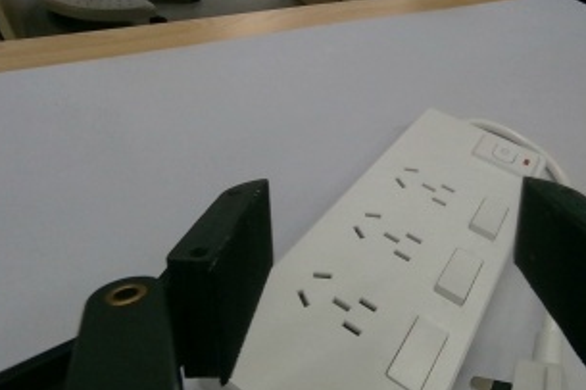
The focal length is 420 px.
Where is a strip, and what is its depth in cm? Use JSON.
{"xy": [425, 204], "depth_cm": 21.8}
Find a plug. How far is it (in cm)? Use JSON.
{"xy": [529, 385], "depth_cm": 14.8}
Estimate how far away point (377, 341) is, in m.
0.16
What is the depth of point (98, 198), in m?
0.23
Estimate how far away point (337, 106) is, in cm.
32.0
